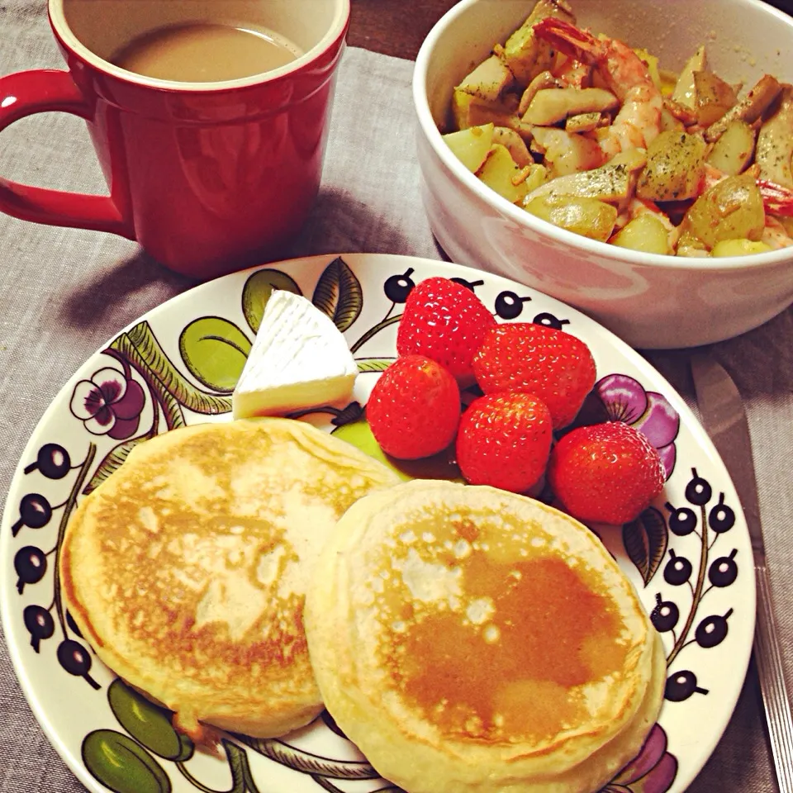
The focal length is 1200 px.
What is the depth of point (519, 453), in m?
0.33
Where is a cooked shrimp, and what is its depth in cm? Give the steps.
Pixel: (617, 81)
Endpoints: (551, 16), (652, 140)
Apparent size = sqrt((652 - 551)^2 + (140 - 16)^2) = 160 px
Real size ≈ 5.3 cm
Distance from the camera = focal length * real size / apparent size = 1200 * 5.3 / 160 = 39.8 cm
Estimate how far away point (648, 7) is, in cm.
41.7
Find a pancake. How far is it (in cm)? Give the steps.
Pixel: (214, 567)
Endpoints: (162, 703), (271, 418)
Apparent size = sqrt((271 - 162)^2 + (703 - 418)^2) = 305 px
Real size ≈ 8.0 cm
Distance from the camera = focal length * real size / apparent size = 1200 * 8.0 / 305 = 31.5 cm
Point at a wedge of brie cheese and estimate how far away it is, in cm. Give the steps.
Pixel: (294, 361)
Endpoints: (248, 417), (325, 315)
Apparent size = sqrt((325 - 248)^2 + (417 - 315)^2) = 128 px
Real size ≈ 3.8 cm
Distance from the camera = focal length * real size / apparent size = 1200 * 3.8 / 128 = 35.6 cm
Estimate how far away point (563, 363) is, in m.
0.34
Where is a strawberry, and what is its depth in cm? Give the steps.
Pixel: (537, 367)
Endpoints: (481, 346), (591, 387)
Apparent size = sqrt((591 - 481)^2 + (387 - 346)^2) = 117 px
Real size ≈ 3.4 cm
Distance from the camera = focal length * real size / apparent size = 1200 * 3.4 / 117 = 34.9 cm
